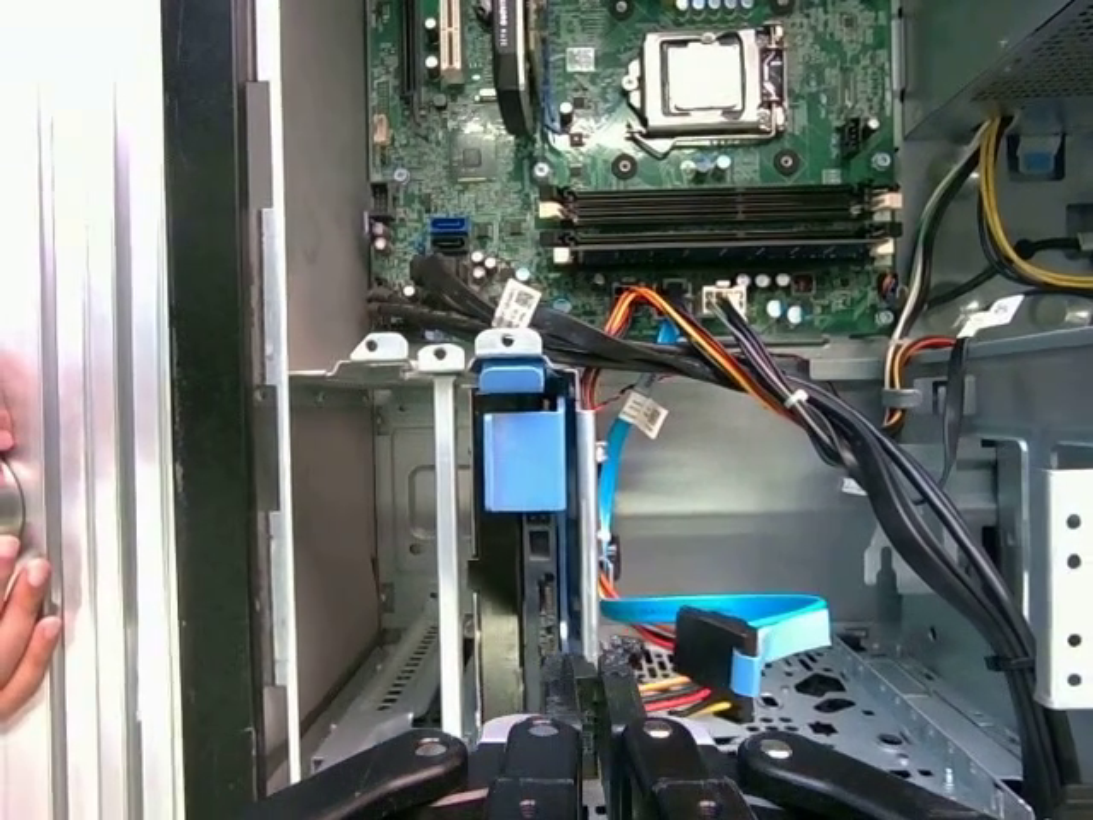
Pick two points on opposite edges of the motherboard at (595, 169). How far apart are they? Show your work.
Physical span: about 24.4 cm
Endpoints: (371, 169), (894, 169)
Span in pixels = 894 - 371 = 523 px
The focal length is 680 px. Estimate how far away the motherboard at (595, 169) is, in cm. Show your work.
Distance from the camera = focal length * physical span / span in pixels = 680 * 24.4 / 523 = 31.7 cm
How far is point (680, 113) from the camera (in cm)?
31.0
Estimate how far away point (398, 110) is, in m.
0.32
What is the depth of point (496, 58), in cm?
24.9
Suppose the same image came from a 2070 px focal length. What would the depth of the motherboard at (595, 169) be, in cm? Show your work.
Distance from the camera = focal length * physical span / span in pixels = 2070 * 24.4 / 523 = 96.6 cm
